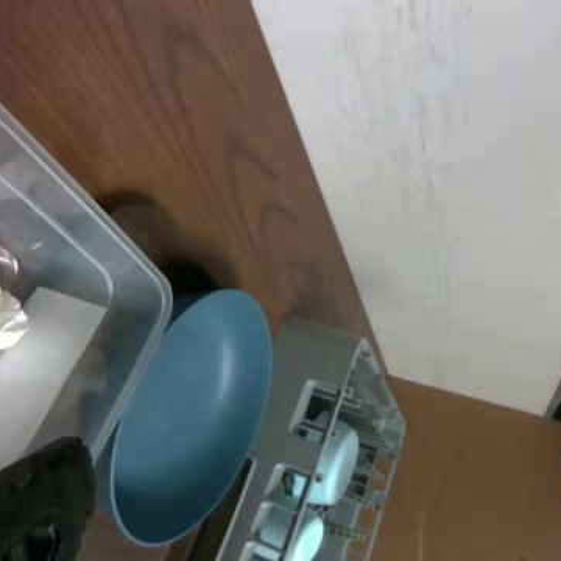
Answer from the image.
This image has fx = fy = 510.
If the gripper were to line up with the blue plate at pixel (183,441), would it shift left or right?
left
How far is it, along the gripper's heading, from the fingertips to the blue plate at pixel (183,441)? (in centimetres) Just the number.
27.3
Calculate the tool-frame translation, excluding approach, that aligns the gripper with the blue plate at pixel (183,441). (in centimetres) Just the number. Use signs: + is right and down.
[-12.8, 25.6]
